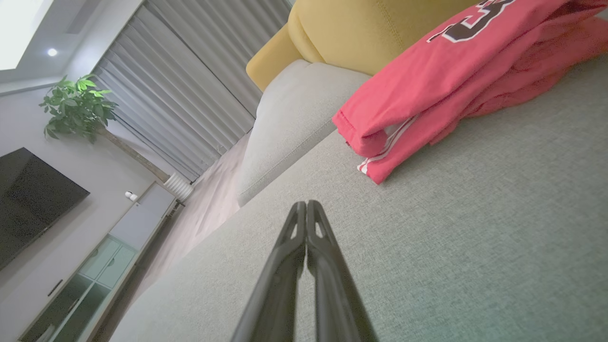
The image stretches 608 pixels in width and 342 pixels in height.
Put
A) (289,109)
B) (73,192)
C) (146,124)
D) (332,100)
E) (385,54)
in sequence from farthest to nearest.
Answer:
(146,124) > (73,192) > (289,109) > (332,100) > (385,54)

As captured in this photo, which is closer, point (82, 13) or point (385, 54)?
point (385, 54)

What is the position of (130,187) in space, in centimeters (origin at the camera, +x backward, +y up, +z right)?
(-303.0, 2.9, -228.6)

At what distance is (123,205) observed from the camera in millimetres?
2803

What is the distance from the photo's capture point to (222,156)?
3.976 m

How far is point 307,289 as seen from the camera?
201mm

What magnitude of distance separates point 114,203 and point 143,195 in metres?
0.390

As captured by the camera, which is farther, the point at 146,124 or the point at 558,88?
the point at 146,124

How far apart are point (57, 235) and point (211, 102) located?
2507mm

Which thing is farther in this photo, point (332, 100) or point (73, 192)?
point (73, 192)

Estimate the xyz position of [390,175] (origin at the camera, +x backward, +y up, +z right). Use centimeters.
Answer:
(-23.8, 1.5, 8.8)

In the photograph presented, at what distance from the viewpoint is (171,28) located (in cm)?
308.8

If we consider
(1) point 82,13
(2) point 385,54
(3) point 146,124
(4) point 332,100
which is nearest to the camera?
(2) point 385,54

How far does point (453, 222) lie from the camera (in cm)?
16.8

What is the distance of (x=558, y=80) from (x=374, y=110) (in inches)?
6.04

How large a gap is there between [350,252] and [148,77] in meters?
4.246

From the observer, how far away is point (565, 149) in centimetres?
14.9

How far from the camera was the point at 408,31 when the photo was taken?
47.5 centimetres

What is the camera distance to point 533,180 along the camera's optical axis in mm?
151

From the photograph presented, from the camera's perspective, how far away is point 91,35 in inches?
116.29

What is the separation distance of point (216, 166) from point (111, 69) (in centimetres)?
198.9

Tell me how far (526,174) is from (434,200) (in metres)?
0.061

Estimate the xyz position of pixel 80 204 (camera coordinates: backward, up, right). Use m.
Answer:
(-2.378, -0.152, -2.352)
